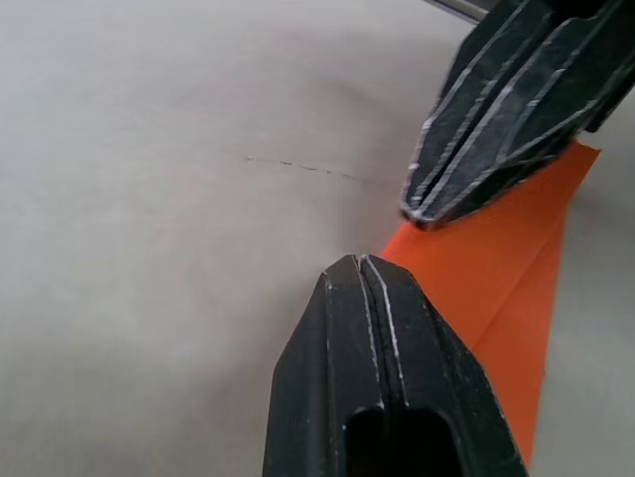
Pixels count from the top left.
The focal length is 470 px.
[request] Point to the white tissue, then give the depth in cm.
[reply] White tissue not found.
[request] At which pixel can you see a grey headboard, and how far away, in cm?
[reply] No grey headboard visible.
[request] Is an orange wedge visible?
[reply] Yes.
[request] Can you measure the surface at (162,412) to the surface at (203,77)? Give it in cm. No need to be exact. Digits only.
[reply] 10
